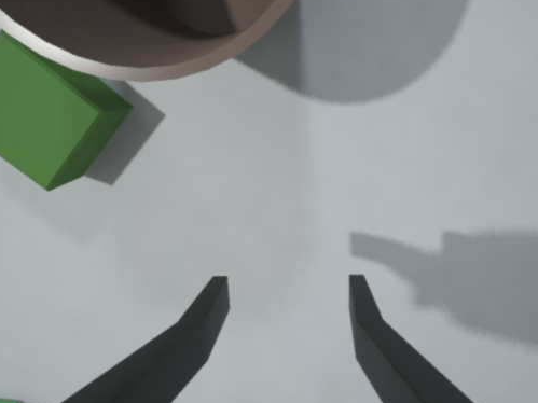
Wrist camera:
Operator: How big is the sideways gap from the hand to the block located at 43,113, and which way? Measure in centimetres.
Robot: 9.1 centimeters left
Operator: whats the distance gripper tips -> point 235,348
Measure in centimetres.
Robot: 11.0 centimeters
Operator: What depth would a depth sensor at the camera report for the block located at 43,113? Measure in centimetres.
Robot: 15.1 centimeters
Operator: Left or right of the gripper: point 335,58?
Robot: right
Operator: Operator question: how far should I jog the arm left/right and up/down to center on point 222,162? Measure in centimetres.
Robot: 3.4 centimeters left, 2.7 centimeters up
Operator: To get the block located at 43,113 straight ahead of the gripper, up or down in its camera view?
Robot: up
